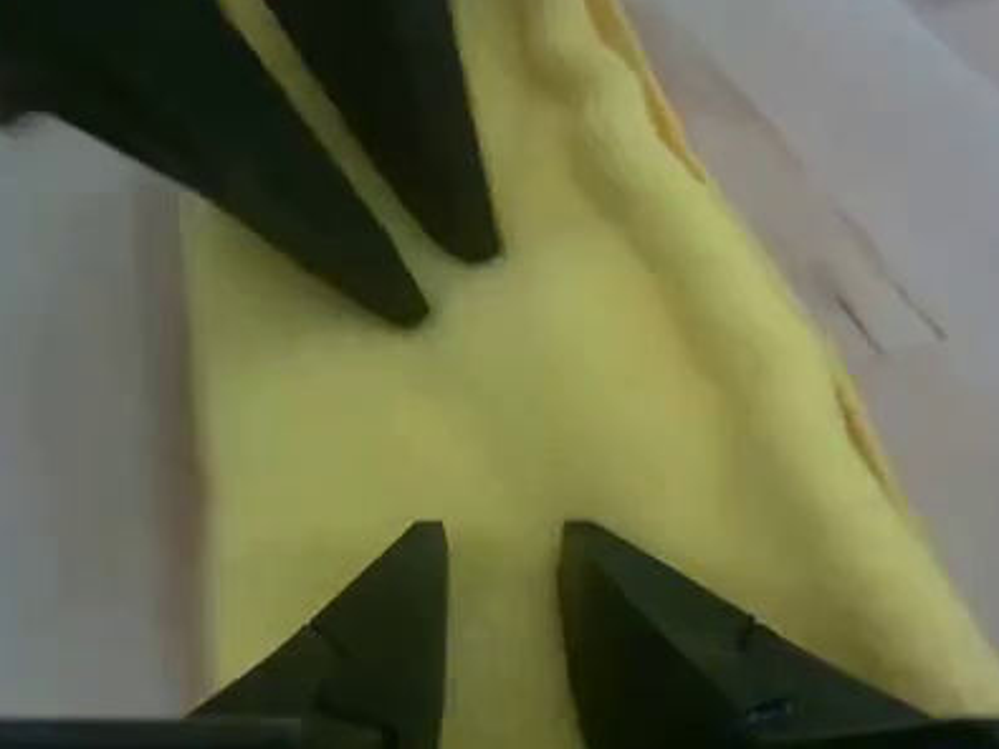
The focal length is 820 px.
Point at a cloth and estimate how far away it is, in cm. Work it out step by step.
Location: (615, 390)
Edge pixels: (203, 564), (760, 250)
Size in the image = √((760 − 203)² + (564 − 250)²) = 639 px
True size ≈ 9.9 cm
Depth = focal length × true size / size in the image = 820 × 9.9 / 639 = 12.7 cm
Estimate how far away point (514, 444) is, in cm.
12.7
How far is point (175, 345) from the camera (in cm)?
15.6
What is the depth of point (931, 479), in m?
0.117
